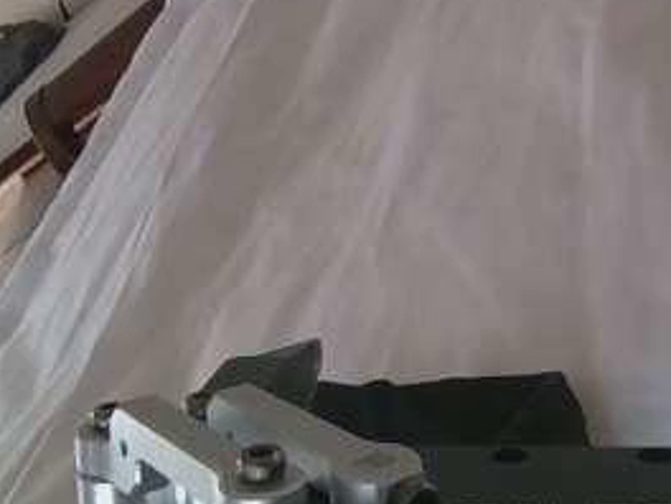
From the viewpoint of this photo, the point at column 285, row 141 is 56.9 cm away.
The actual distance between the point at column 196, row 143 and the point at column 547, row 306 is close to 38.6 cm.
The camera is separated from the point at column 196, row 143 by 65.2 cm.
